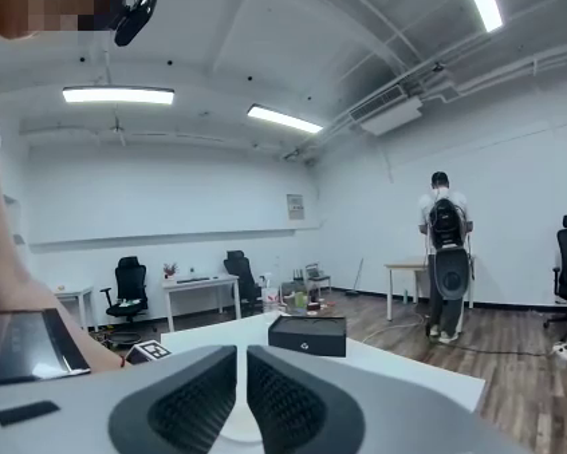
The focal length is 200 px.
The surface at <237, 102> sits 245.7 centimeters from the camera.
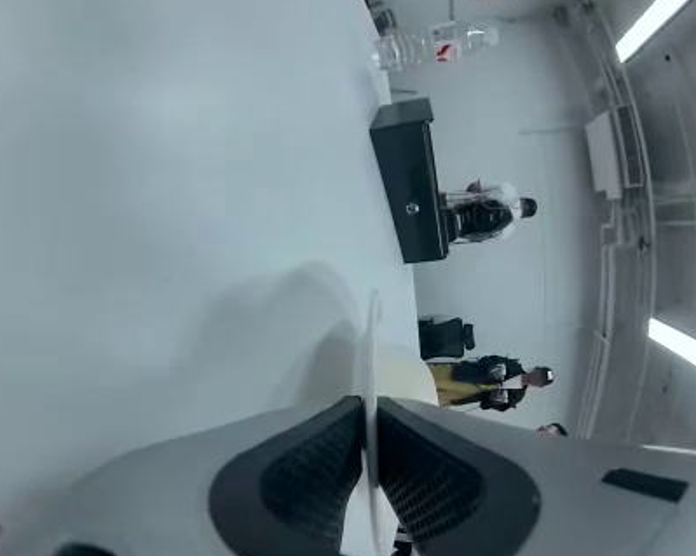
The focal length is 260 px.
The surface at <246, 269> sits 10.2 centimeters from the camera.
